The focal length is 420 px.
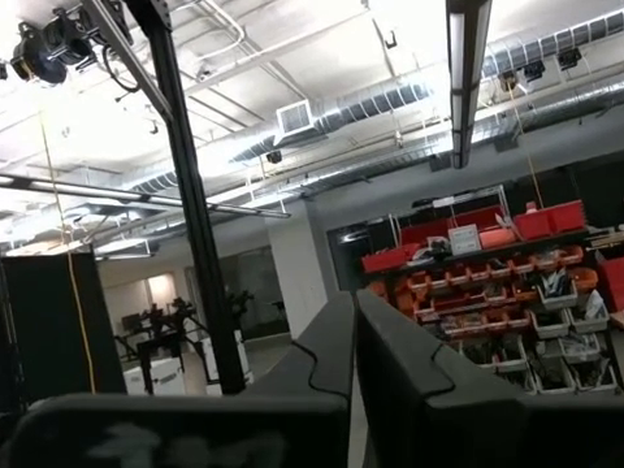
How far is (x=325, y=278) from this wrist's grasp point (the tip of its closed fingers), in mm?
5212

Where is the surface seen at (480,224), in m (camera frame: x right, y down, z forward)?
(0.917, -0.053, 2.289)

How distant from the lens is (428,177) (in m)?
5.117

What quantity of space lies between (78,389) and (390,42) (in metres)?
3.320

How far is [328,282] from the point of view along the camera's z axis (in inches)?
207.68

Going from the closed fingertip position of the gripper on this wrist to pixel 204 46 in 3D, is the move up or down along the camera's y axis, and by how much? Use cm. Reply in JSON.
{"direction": "up", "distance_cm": 143.9}

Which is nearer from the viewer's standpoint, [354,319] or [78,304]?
[354,319]

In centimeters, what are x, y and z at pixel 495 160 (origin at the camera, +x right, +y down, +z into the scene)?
(212.1, -84.7, 484.3)

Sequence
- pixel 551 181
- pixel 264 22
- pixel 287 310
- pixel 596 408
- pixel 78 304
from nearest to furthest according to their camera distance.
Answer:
pixel 596 408
pixel 78 304
pixel 264 22
pixel 551 181
pixel 287 310

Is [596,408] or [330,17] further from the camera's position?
[330,17]

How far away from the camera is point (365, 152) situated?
5.063 meters

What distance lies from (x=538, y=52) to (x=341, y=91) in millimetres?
1747

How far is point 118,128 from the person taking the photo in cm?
373.1

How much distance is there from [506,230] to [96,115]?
3.267 metres

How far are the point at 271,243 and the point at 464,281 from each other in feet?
11.590

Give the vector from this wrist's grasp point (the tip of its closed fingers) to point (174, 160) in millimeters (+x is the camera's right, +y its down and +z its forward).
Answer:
(-262, -154, 661)

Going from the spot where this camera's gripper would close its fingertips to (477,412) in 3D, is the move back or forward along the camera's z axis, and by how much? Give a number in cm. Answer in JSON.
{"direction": "back", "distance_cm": 6.4}

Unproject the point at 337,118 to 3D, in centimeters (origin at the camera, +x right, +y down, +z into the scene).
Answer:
(24.2, -110.0, 402.6)

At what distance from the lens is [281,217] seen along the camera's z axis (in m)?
5.494

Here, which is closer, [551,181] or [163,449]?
[163,449]

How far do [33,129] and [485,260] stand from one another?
11.862 feet

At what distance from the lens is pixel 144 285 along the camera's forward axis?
15.741 ft

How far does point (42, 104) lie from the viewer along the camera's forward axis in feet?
10.559

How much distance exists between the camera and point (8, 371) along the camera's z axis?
209.1 cm

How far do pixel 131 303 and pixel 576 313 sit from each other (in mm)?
4343

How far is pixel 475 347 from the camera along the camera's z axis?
7.019 feet

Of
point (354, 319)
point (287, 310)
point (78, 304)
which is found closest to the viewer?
point (354, 319)
